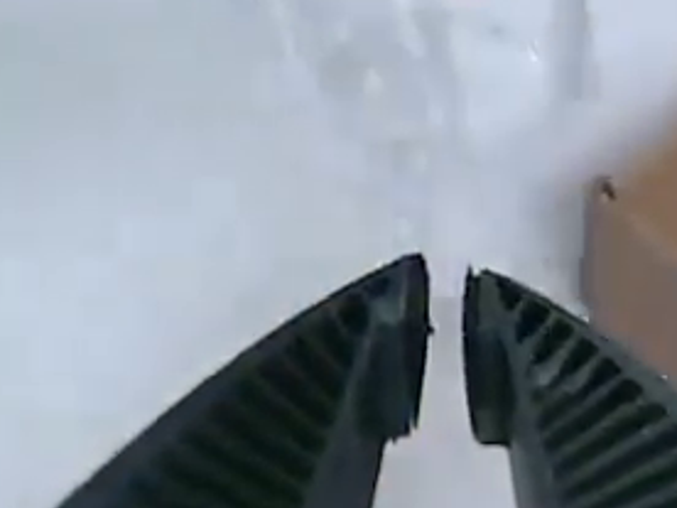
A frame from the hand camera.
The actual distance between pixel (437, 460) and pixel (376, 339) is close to 147 millimetres.
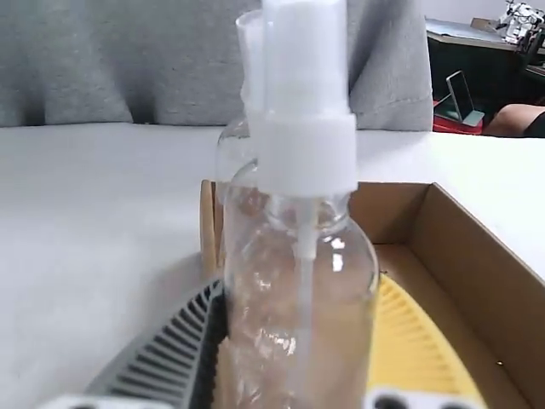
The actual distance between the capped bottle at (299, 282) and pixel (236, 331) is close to 25 millimetres.
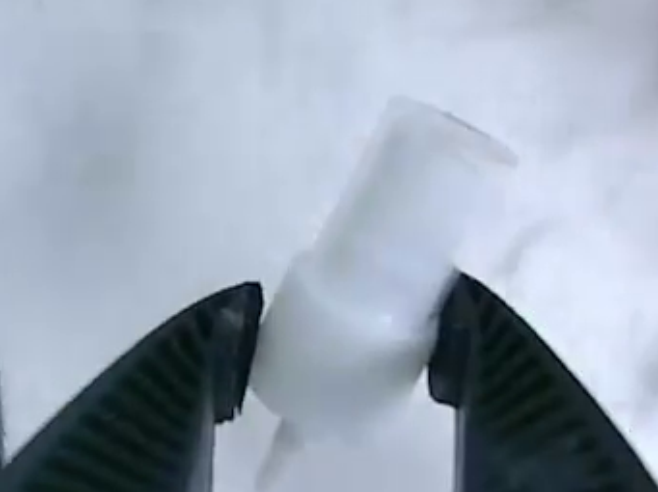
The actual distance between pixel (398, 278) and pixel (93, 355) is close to 137 millimetres.
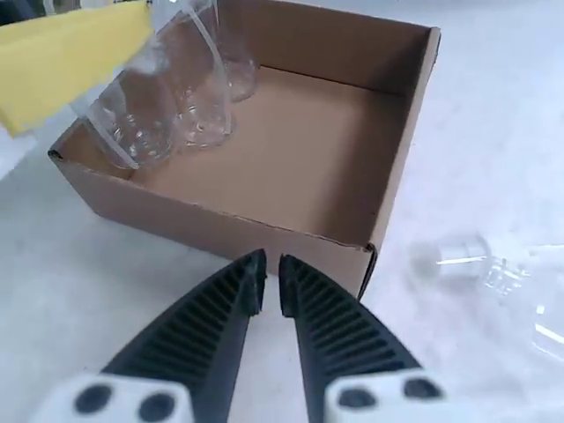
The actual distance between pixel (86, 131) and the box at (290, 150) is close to 113 millimetres.
